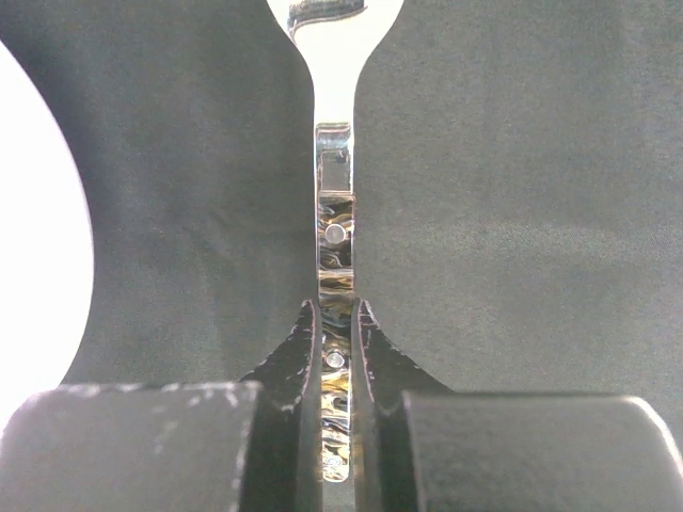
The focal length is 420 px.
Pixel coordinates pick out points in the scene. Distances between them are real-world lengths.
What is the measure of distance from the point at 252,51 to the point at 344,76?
47 mm

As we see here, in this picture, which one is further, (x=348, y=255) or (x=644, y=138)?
(x=644, y=138)

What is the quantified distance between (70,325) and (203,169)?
0.249ft

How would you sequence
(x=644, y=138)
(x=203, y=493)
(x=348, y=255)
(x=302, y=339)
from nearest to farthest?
(x=203, y=493)
(x=302, y=339)
(x=348, y=255)
(x=644, y=138)

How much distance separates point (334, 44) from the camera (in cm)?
11.7

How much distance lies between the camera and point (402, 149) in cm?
16.1

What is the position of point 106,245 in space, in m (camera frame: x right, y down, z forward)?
(-0.094, -0.006, 0.165)

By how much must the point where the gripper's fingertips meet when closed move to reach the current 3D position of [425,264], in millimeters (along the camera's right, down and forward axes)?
(36, -16, 27)

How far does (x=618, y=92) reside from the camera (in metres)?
0.160

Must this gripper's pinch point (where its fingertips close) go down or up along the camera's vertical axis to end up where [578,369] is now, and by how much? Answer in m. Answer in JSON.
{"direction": "down", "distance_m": 0.035}

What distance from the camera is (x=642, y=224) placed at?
0.177m

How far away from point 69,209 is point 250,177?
64 millimetres

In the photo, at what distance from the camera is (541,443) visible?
0.031 m

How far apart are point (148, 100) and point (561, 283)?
0.603ft

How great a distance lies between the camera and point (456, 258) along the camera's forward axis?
0.177 m

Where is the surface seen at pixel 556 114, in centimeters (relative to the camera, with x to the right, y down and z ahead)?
(8.3, -5.7, 16.1)

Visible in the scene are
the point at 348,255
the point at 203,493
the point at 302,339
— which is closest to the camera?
the point at 203,493

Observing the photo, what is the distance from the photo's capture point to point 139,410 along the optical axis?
0.033 m

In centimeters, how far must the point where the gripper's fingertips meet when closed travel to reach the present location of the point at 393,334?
4.6

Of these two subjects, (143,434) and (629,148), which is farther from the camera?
(629,148)

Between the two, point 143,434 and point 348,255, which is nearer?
point 143,434

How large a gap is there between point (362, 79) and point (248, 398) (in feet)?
0.466

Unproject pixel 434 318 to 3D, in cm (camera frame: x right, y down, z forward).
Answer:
(4.1, 2.5, 18.5)

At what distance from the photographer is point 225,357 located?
7.22 inches

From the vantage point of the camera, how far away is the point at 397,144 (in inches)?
6.33

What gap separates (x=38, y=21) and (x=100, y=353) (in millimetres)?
127

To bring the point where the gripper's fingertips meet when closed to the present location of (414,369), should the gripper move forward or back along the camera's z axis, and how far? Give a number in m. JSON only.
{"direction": "back", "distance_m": 0.064}
